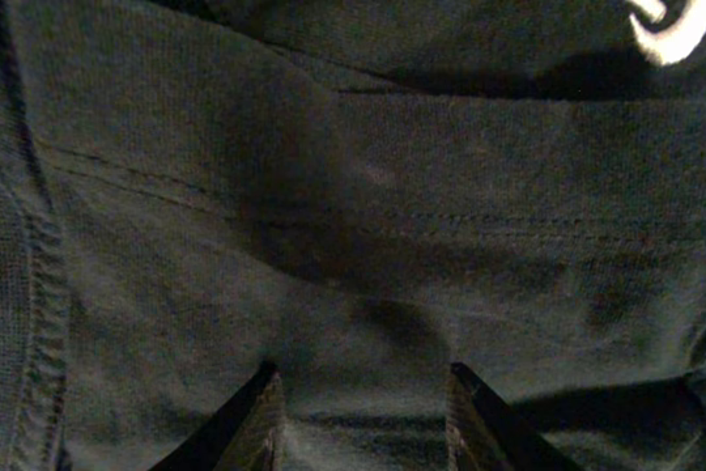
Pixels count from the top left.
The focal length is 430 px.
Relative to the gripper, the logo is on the right.
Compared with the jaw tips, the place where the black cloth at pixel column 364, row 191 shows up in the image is higher.
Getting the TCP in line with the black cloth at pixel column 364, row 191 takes 0.0 cm to the left and 4.1 cm up.
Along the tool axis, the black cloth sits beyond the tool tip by 1.6 cm.
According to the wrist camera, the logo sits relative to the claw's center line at 6.9 cm up.
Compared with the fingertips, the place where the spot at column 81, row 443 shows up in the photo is lower.
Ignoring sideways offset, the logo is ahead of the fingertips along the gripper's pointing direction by 2.6 cm.
